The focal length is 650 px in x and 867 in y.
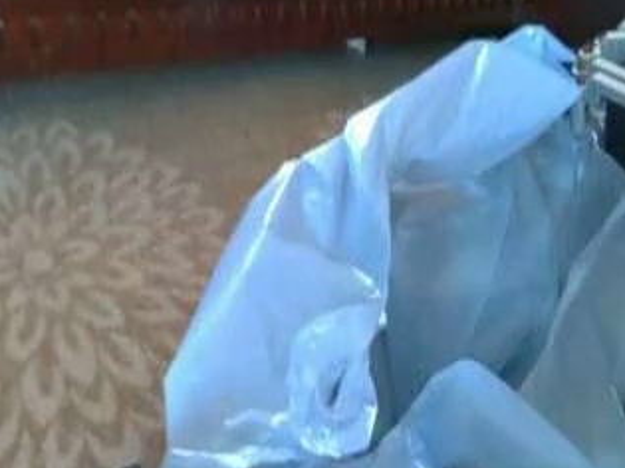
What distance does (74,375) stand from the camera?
0.579m

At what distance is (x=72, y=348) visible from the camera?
59.8 centimetres

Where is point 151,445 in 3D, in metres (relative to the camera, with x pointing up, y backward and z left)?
(-0.140, -0.556, 0.143)

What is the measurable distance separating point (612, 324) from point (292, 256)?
0.588ft

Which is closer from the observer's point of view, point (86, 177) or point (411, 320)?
point (411, 320)

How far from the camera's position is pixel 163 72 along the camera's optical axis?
0.985m

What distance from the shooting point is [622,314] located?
34.2 centimetres

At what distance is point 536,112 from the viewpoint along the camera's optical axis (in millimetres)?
333

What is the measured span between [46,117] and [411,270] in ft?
2.091

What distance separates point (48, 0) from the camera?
2.337 feet

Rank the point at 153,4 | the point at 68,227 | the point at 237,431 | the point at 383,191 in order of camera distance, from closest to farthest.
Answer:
1. the point at 237,431
2. the point at 383,191
3. the point at 68,227
4. the point at 153,4

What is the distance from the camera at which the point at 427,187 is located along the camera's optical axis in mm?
334

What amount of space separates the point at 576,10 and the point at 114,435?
1.790 feet

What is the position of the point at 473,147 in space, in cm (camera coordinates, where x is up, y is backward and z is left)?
(3.2, -32.8, -7.8)

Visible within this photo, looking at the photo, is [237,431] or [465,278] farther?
[465,278]

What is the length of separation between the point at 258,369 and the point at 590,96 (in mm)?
222

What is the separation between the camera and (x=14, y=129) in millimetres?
794

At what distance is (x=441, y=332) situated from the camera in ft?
1.170

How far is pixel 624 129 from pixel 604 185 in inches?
0.93

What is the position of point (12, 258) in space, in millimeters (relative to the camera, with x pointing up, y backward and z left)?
(-19, -651, 313)

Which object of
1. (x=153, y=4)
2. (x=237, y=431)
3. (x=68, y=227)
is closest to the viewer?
(x=237, y=431)

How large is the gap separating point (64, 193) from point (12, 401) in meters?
0.248
